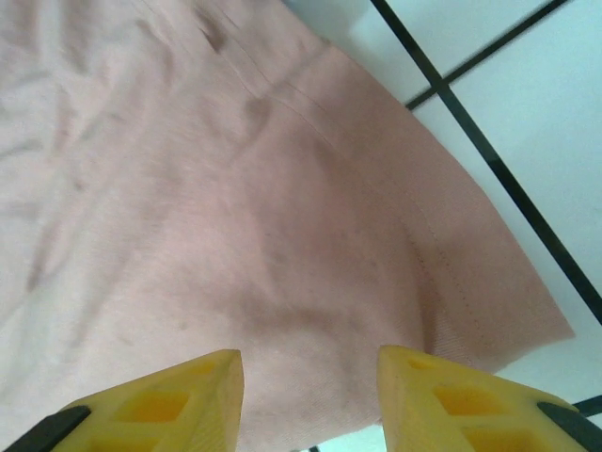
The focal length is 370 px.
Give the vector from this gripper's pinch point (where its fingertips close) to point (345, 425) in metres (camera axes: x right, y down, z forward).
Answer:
(0.013, 0.030, 0.030)

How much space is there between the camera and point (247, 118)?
0.149 metres

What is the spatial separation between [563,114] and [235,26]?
12.6 centimetres

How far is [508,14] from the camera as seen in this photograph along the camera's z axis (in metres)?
0.110

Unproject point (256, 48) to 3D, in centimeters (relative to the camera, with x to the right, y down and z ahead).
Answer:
(-1.8, -7.4, 15.1)

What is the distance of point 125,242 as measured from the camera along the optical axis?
17.4 centimetres

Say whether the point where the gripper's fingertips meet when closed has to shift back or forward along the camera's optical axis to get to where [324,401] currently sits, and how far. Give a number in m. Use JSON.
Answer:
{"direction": "forward", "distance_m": 0.031}

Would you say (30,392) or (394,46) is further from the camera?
(30,392)

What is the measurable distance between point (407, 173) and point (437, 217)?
0.017 metres

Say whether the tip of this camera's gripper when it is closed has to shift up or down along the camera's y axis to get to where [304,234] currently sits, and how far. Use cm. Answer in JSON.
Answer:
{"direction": "up", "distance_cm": 3.3}

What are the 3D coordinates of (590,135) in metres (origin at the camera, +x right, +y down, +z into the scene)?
(0.079, -0.026, 0.100)

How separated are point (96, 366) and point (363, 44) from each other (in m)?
0.190

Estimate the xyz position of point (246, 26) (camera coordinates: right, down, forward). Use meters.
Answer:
(-0.022, -0.084, 0.153)

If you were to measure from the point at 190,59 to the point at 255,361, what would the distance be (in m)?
0.132

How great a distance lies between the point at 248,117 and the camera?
149mm

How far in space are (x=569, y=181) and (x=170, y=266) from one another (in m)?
0.149

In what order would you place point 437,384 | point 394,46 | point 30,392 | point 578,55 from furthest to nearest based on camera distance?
1. point 30,392
2. point 394,46
3. point 578,55
4. point 437,384

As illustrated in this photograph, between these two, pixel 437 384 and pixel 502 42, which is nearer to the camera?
pixel 437 384

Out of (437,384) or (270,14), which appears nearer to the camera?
(437,384)

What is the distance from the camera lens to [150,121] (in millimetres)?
174

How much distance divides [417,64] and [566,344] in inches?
3.72

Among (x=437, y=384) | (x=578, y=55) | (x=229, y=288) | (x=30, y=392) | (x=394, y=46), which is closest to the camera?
(x=437, y=384)

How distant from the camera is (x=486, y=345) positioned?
4.19 inches

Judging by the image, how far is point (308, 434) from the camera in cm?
12.7

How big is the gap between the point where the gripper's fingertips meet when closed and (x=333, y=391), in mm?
37

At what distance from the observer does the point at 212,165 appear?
0.512 feet

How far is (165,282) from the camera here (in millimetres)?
166
